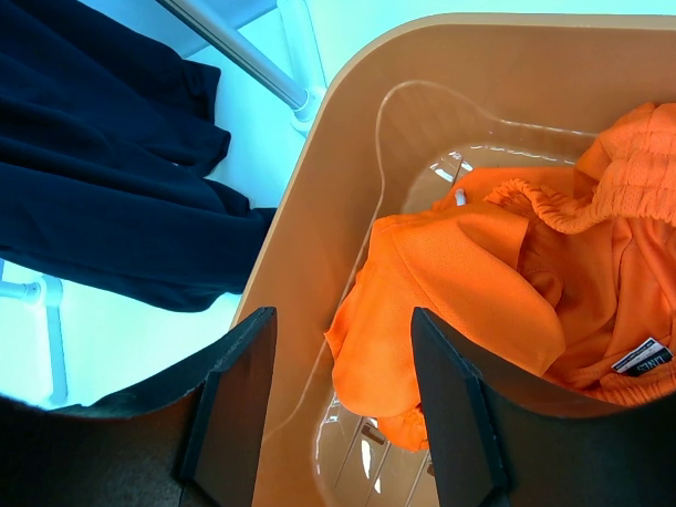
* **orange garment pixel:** (476, 277)
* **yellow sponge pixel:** not found
